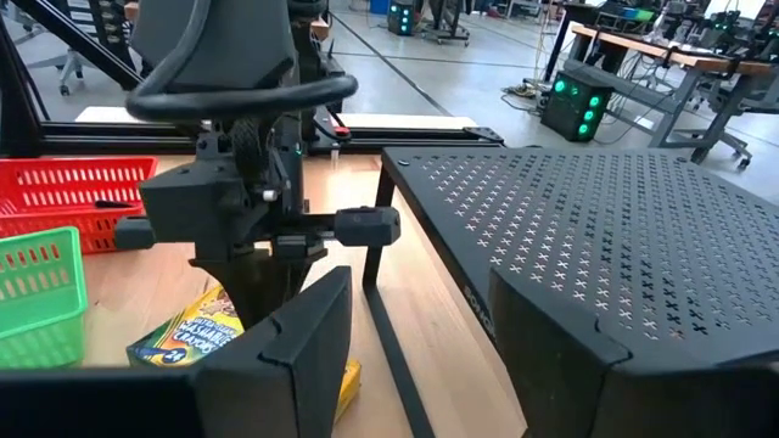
<question>How far is the fingertip position from the green basket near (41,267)?
A: 0.38 m
B: 1.55 m
C: 0.61 m
D: 0.97 m</question>
<answer>A</answer>
